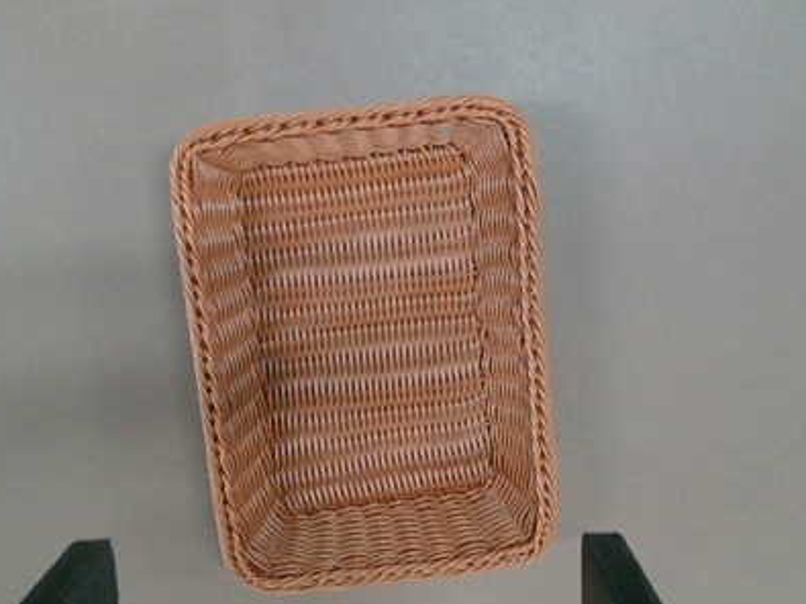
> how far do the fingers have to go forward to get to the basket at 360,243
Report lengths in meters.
About 0.438 m, forward only.
